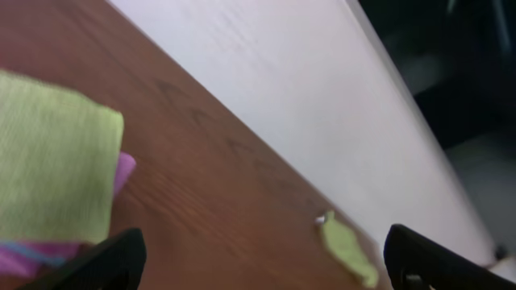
**Question:** I need the distance from the fingertips to the cloth located at (61, 130). Tell me briefly.
**Answer:** About 23.4 cm straight-line.

